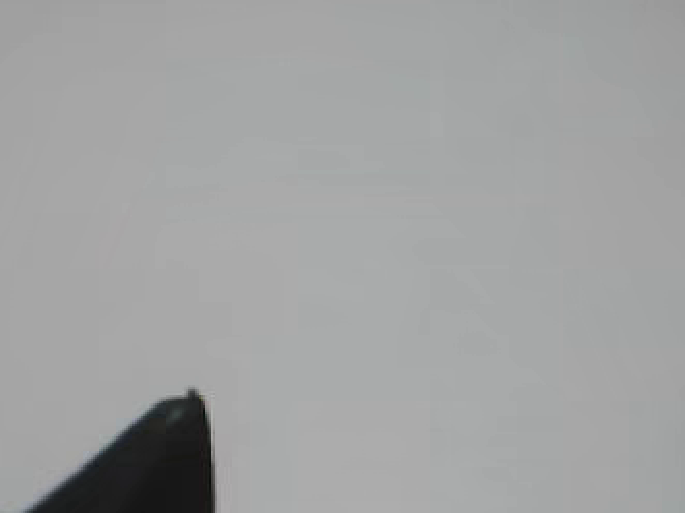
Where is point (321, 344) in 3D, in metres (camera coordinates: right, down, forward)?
(-0.008, 0.036, 0.425)

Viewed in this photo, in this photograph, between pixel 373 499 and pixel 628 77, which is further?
pixel 628 77

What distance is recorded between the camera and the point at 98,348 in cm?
43.5

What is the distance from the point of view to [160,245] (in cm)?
47.1

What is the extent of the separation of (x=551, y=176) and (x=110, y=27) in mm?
269

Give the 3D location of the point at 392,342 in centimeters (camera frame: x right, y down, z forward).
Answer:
(2.1, 3.6, 42.2)

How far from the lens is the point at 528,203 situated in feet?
1.532

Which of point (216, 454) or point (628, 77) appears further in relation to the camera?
point (628, 77)

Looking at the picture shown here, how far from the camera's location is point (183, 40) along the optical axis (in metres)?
0.571

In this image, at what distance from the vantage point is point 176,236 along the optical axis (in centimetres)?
47.3

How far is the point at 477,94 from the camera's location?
522 millimetres

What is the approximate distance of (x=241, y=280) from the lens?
0.453 m

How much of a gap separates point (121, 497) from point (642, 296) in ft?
1.186

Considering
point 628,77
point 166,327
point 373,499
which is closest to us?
point 373,499

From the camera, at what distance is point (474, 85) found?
526mm

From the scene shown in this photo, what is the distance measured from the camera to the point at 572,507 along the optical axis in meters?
0.367

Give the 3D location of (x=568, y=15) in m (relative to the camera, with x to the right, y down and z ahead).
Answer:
(0.127, -0.136, 0.560)

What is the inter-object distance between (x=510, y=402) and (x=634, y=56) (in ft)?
0.755

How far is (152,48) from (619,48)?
0.843 feet

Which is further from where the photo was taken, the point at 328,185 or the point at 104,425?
the point at 328,185

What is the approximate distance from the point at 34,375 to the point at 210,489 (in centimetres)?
32.7

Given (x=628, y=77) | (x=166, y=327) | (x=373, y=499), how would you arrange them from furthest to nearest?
(x=628, y=77), (x=166, y=327), (x=373, y=499)
